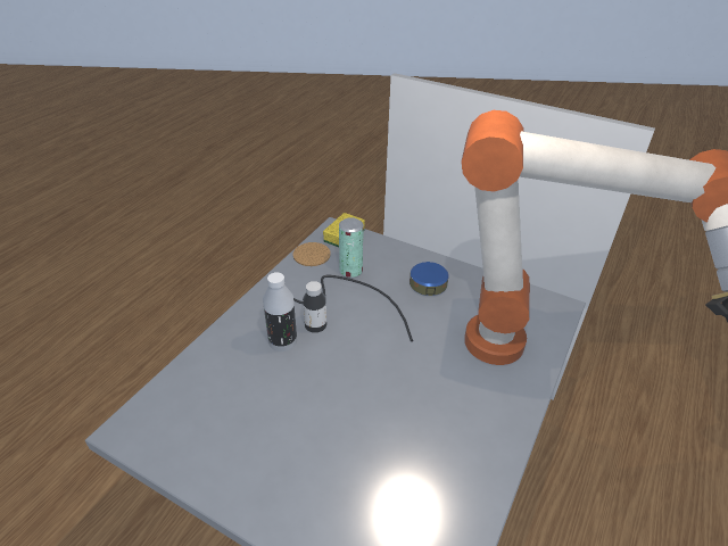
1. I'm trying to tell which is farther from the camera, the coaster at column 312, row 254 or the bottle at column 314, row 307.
The coaster
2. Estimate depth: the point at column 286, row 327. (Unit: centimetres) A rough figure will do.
Approximately 105 cm
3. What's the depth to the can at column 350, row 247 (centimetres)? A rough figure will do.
Approximately 120 cm
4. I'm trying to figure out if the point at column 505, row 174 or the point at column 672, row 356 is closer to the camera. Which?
The point at column 505, row 174
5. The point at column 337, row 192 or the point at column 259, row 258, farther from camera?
The point at column 337, row 192
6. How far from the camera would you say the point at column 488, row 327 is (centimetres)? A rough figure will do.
Approximately 102 cm
